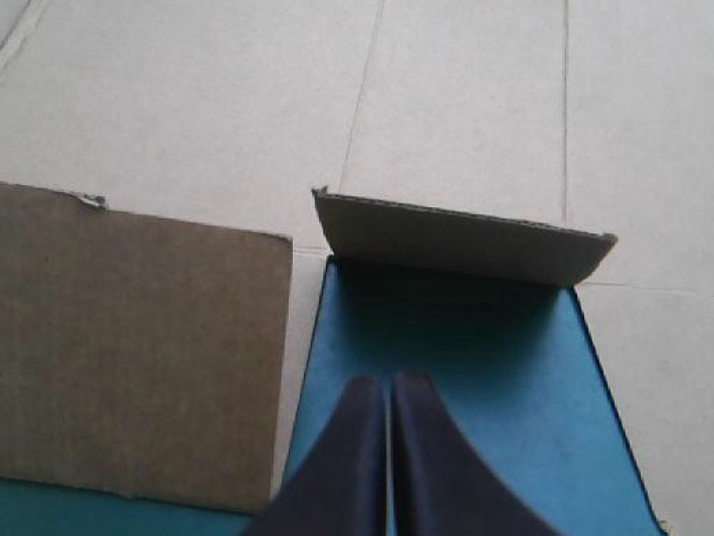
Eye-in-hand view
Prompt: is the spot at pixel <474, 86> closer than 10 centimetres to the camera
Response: No

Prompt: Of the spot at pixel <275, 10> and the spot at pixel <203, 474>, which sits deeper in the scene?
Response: The spot at pixel <275, 10>

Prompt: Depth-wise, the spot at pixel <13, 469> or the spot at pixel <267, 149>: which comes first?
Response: The spot at pixel <13, 469>

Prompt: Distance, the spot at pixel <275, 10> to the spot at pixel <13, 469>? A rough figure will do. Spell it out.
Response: Twenty-five centimetres

